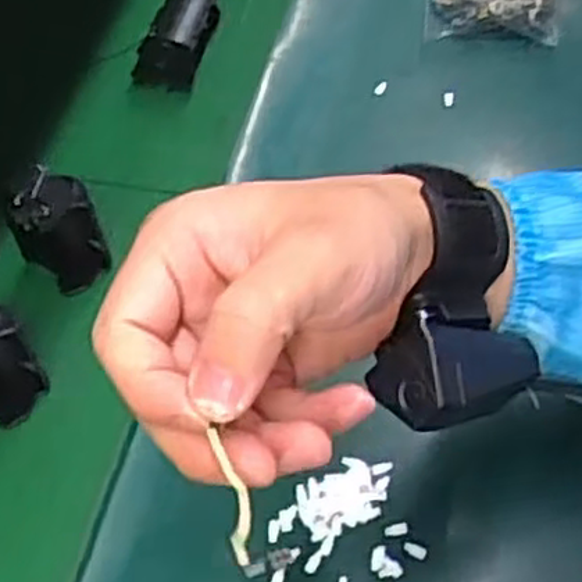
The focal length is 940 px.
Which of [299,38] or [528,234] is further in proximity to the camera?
[299,38]

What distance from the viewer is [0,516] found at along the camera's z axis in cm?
51.2

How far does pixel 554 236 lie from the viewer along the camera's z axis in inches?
14.49

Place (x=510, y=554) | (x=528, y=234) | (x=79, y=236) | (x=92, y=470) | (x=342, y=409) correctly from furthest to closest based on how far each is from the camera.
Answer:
(x=79, y=236)
(x=92, y=470)
(x=510, y=554)
(x=528, y=234)
(x=342, y=409)

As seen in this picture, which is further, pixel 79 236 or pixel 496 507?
pixel 79 236

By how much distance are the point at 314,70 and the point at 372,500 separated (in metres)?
0.292

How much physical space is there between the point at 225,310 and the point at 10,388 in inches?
12.13

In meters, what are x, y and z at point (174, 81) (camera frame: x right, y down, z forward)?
(-0.080, -0.144, 0.642)

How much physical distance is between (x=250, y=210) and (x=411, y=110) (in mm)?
338

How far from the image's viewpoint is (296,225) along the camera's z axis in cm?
29.5

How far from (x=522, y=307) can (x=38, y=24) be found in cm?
122.7

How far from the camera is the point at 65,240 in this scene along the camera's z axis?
594 millimetres

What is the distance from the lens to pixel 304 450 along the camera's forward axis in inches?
11.50

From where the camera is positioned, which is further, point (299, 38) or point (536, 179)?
point (299, 38)

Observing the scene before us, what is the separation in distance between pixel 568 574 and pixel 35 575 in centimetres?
26.5

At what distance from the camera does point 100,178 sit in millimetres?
611

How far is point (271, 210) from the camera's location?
12.01 inches

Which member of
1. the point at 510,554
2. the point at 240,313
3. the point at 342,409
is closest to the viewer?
the point at 240,313

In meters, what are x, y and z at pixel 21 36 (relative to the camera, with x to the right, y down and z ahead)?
(-0.411, -0.388, 1.429)

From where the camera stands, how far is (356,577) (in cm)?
46.7

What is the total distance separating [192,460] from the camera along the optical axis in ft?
0.930

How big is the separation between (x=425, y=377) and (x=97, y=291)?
0.297 m

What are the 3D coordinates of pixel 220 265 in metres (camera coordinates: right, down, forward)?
(-0.023, -0.008, 0.303)
